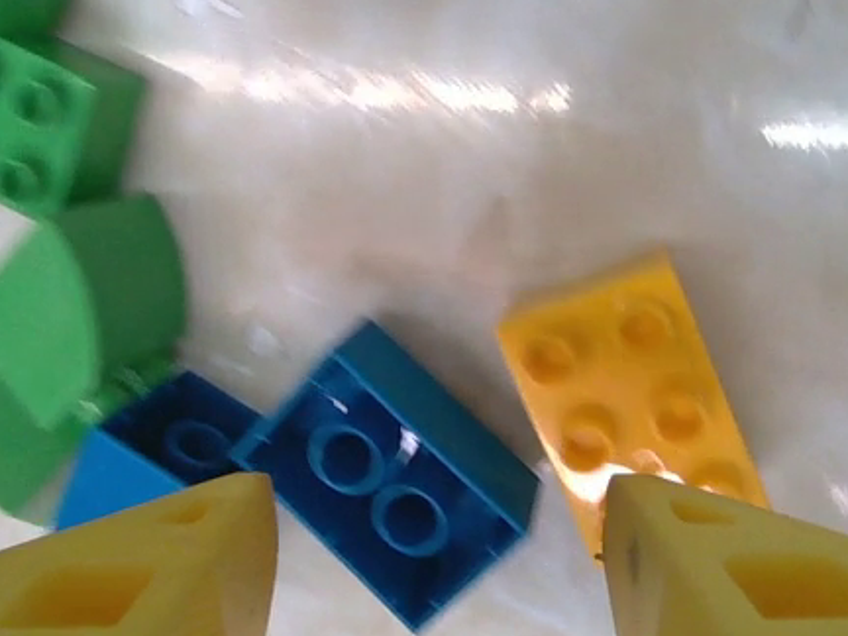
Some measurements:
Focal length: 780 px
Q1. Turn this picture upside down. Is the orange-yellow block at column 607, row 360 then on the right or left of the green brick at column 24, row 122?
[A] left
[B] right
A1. A

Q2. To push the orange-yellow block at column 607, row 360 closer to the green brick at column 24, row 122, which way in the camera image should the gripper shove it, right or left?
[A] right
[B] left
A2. B

